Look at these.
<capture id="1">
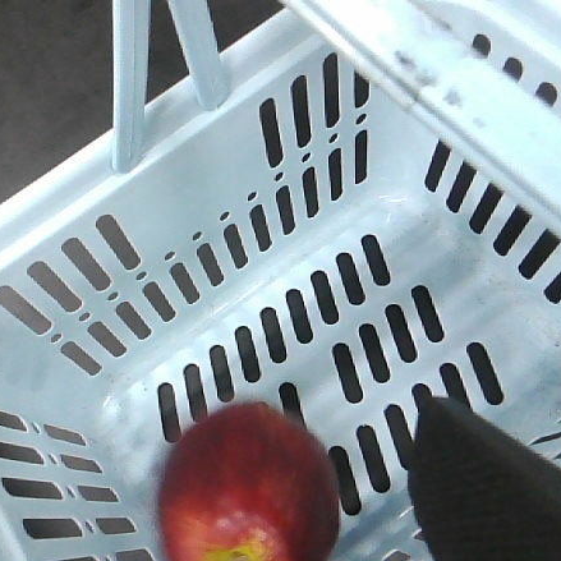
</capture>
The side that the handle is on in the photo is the right.
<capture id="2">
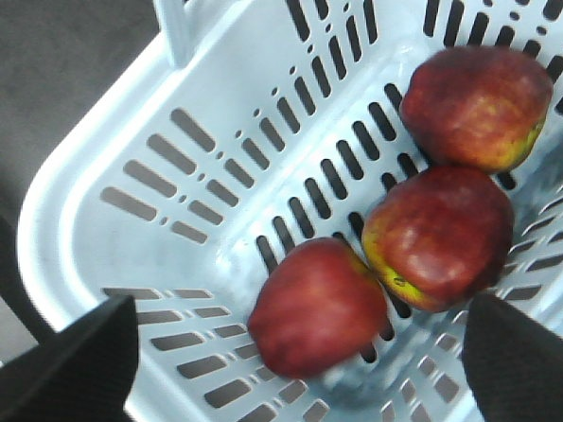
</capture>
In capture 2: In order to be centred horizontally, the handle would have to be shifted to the right.
